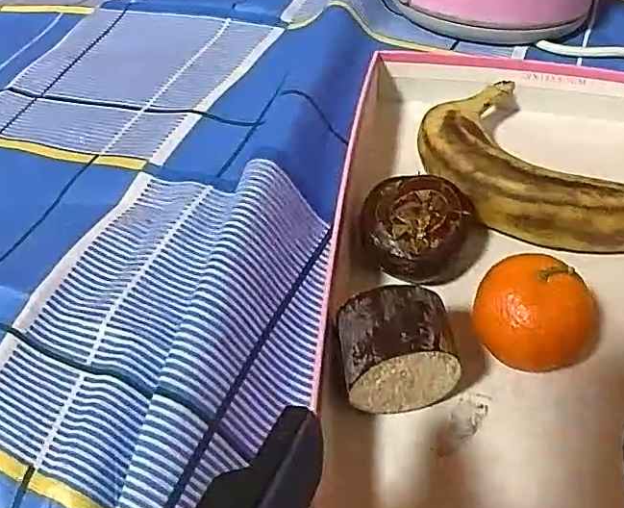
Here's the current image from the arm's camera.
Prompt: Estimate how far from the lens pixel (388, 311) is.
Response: Pixel (388, 311) sits about 6.6 inches away.

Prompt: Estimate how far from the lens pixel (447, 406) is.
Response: Pixel (447, 406) sits about 7.2 inches away.

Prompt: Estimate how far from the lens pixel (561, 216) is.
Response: Pixel (561, 216) sits about 8.2 inches away.

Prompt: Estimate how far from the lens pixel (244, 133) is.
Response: Pixel (244, 133) sits about 11.7 inches away.

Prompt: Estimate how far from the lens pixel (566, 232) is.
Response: Pixel (566, 232) sits about 8.3 inches away.

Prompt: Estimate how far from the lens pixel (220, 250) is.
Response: Pixel (220, 250) sits about 8.1 inches away.

